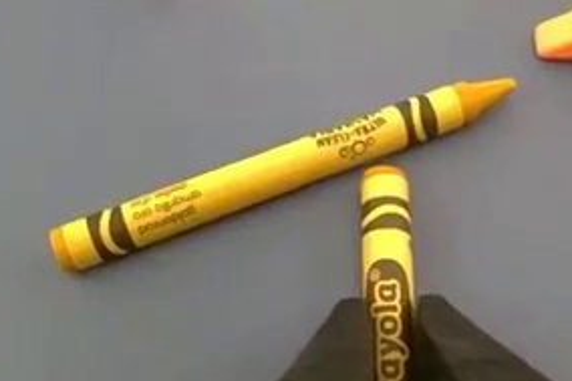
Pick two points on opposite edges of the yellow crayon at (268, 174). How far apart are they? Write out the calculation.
Actual size: about 9.2 cm
Endpoints: (56, 254), (514, 82)
Apparent size = sqrt((514 - 56)^2 + (254 - 82)^2) = 489 px
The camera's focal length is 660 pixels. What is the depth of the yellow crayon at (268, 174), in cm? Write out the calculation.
Distance from the camera = focal length * actual size / apparent size = 660 * 9.2 / 489 = 12.4 cm
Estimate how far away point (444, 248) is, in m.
0.119
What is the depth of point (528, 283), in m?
0.116
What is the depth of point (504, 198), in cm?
12.3
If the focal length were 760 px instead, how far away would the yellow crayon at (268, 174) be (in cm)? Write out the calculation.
Distance from the camera = focal length * actual size / apparent size = 760 * 9.2 / 489 = 14.3 cm
